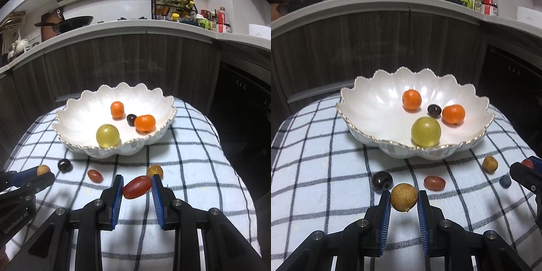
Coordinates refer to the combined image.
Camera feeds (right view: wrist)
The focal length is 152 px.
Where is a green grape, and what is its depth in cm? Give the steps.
Pixel: (426, 132)
Opposite edges: (411, 131), (441, 131)
Span in the image = 441 - 411 = 30 px
Physical span ≈ 4.7 cm
Depth = focal length · physical span / span in the image = 152 · 4.7 / 30 = 23.8 cm
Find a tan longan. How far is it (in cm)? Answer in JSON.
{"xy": [404, 197], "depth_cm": 11.1}
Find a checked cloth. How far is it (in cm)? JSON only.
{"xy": [312, 161], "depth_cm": 22.1}
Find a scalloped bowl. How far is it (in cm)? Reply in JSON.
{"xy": [366, 97], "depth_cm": 30.6}
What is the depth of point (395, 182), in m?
0.209
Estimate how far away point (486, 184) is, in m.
0.208
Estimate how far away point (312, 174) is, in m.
0.205
